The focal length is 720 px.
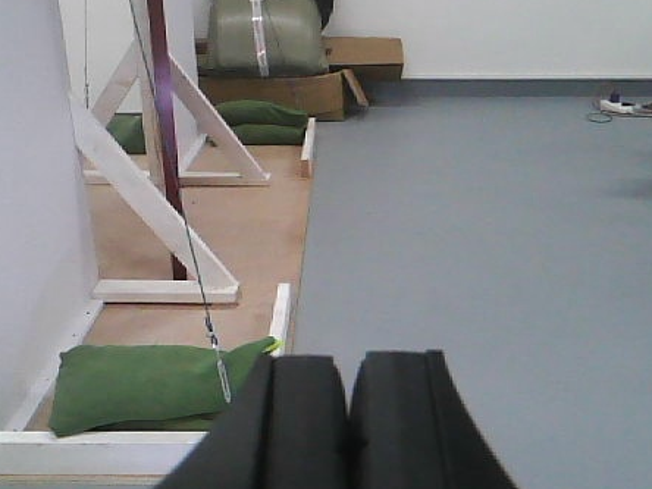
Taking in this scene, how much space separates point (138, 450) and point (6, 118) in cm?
69.7

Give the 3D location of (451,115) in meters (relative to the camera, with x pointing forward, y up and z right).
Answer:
(3.861, 0.691, 0.672)

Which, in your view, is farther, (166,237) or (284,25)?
(284,25)

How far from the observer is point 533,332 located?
185.9cm

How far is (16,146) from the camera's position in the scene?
1.513m

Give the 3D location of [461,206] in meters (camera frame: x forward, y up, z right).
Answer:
(2.661, 0.140, 0.499)

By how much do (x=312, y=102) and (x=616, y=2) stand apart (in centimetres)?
181.0

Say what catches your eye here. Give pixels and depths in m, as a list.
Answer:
- white frame braces [134,176]: 1.867 m
- brown door [162,87]: 1.845 m

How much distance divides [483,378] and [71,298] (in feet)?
3.312

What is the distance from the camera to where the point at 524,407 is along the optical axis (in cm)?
157.9

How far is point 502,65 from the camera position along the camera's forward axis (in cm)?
416.2

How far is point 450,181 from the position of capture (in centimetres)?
291.8

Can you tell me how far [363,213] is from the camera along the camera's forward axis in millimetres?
2607

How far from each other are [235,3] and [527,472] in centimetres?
290.1

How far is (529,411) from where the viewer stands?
1.568m

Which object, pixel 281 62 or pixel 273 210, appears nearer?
pixel 273 210

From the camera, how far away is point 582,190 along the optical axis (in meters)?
2.818

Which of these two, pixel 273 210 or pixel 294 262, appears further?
pixel 273 210
